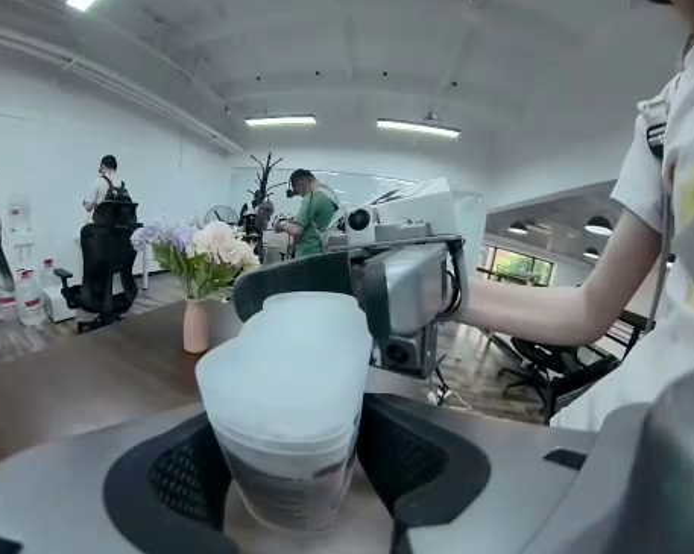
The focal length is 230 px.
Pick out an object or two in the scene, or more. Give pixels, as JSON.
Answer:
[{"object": "white lid", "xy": [293, 354]}, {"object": "cotton swab container", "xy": [289, 486]}]

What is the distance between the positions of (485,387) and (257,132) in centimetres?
572.1

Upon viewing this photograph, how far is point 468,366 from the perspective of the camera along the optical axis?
7.997 feet

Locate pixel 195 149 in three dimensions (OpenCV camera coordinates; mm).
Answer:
(-2693, -2454, 3361)

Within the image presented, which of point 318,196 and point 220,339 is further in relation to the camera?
point 318,196

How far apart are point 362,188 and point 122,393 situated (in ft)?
15.286

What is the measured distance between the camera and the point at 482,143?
411.8 centimetres

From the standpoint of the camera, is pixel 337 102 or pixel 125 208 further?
pixel 337 102

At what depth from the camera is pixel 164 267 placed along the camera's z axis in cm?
36.1

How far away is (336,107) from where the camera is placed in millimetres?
3868

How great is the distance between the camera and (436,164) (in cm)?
431.6

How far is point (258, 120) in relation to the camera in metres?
3.123

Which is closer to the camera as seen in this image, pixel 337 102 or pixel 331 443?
pixel 331 443

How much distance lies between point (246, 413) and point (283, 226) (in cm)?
174.6

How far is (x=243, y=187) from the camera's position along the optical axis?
14.761 ft

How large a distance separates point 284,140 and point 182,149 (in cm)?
205.7

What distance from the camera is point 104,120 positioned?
1530 mm

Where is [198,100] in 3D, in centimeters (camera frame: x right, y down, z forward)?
(-242.5, -319.7, 292.8)
